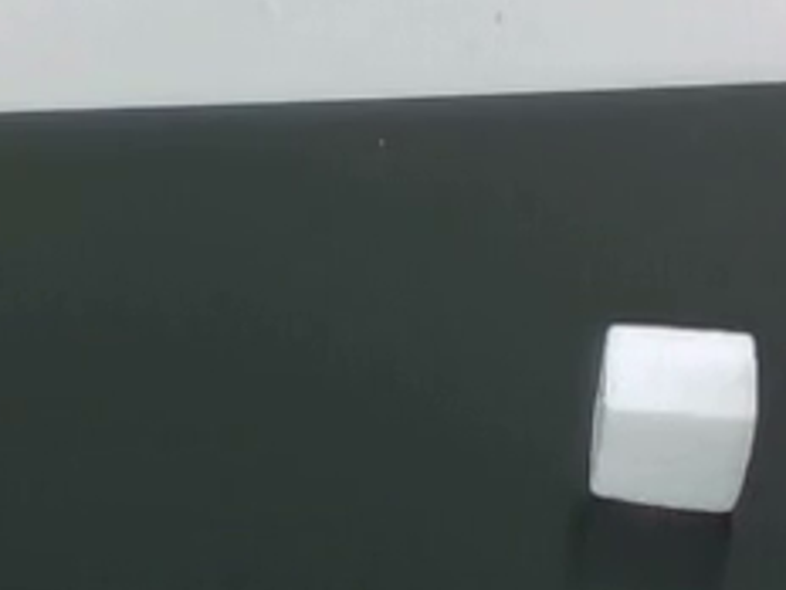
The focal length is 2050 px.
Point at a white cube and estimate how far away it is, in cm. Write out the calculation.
Location: (672, 415)
Edges: (660, 512), (686, 331)
Apparent size = √((686 - 660)² + (512 - 331)²) = 183 px
True size ≈ 4.3 cm
Depth = focal length × true size / apparent size = 2050 × 4.3 / 183 = 48.2 cm
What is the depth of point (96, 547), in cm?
45.9
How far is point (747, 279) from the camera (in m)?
0.547
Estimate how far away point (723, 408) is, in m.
0.458
